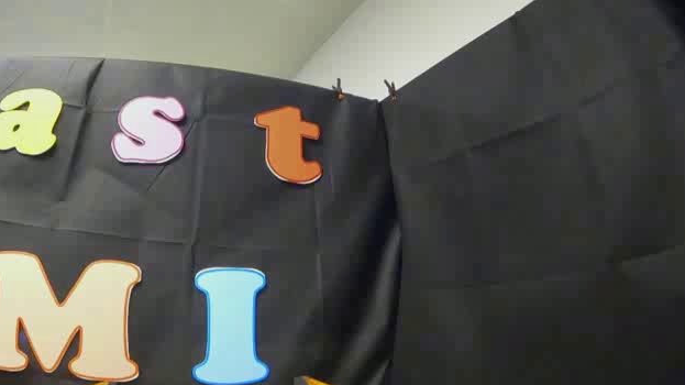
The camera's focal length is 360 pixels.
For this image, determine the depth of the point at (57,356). 47cm
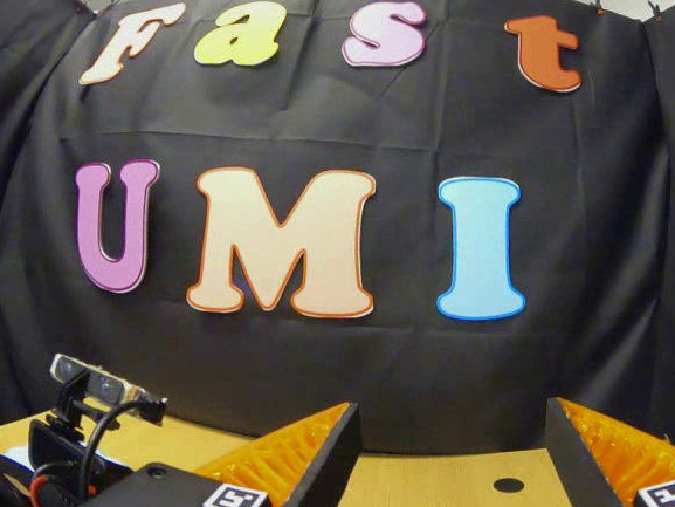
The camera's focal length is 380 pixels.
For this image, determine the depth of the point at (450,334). 68cm
